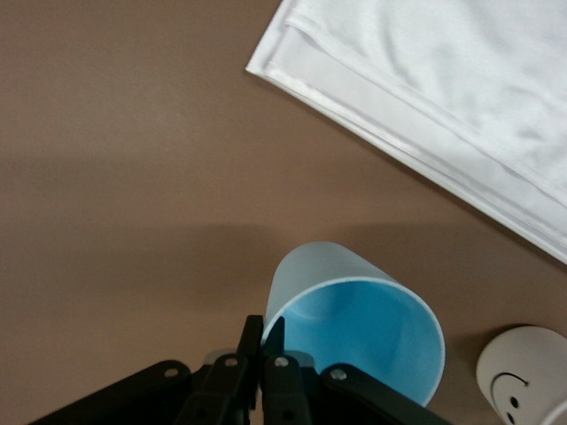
foreground pick, the spot at column 34, row 240 vs the spot at column 500, row 33: the spot at column 500, row 33
Distance (the spot at column 34, row 240, the spot at column 500, row 33): 412 millimeters
camera-to-spot at column 137, row 98 distance: 270 millimeters
the spot at column 213, row 96 camera depth: 269 millimeters
direct distance the spot at column 529, row 113–the spot at column 137, row 98: 308 millimeters
range to the spot at column 51, row 181: 285 millimeters
direct distance the spot at column 213, row 96–the spot at column 51, row 181: 154 millimeters
